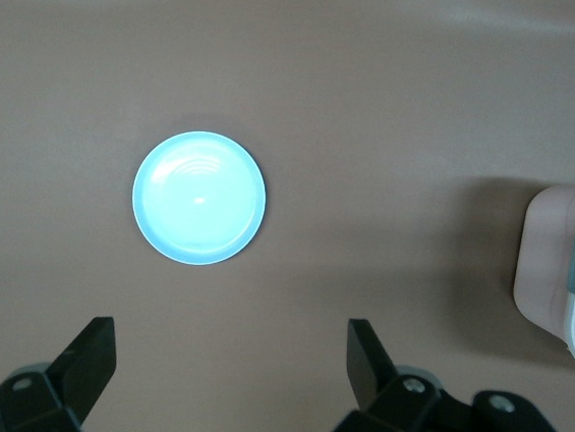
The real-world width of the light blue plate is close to 18.4 cm.
